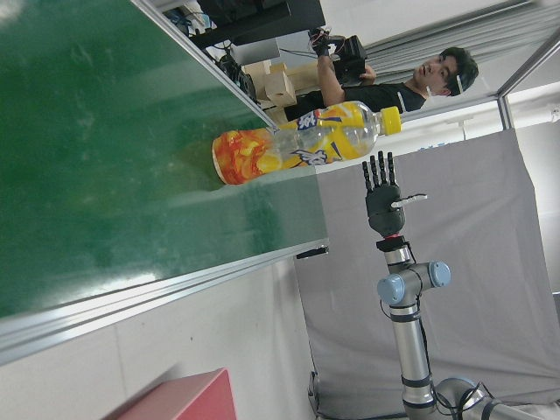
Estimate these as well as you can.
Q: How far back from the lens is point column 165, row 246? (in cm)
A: 32.2 cm.
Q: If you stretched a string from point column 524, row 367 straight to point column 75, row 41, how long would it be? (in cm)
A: 171.4 cm.
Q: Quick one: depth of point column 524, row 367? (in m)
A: 1.459 m.
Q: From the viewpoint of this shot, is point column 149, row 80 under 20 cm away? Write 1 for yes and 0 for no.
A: 0
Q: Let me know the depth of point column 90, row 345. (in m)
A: 0.506 m.
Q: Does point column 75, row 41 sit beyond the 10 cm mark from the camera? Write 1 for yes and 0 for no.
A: 1
